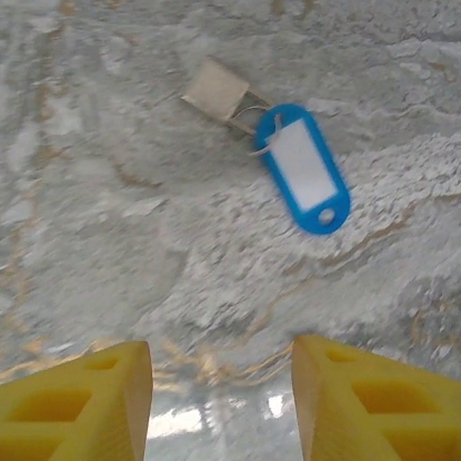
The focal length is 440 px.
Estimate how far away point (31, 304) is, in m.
0.151
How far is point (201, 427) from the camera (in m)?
0.160
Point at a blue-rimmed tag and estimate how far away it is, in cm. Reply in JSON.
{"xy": [299, 160], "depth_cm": 14.9}
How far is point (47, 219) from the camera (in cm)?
14.9
